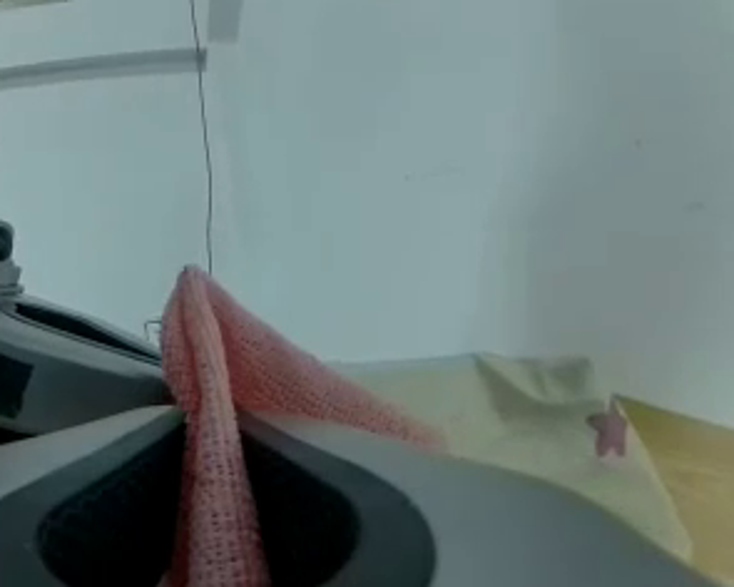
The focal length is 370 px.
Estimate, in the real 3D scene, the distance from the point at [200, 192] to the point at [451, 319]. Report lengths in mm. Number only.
771
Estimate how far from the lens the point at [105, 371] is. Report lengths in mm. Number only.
98
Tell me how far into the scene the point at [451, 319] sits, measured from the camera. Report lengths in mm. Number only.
607
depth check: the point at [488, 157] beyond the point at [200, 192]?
no
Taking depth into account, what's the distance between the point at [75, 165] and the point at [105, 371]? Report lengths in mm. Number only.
1011
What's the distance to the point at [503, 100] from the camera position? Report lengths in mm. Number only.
438
